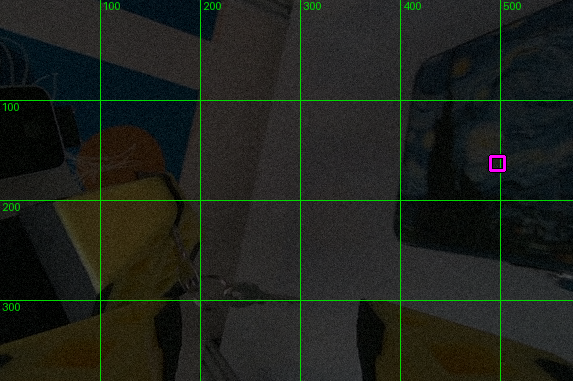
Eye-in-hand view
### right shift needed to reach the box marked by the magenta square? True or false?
true

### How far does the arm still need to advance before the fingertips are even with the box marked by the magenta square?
Still 10.8 centimeters.

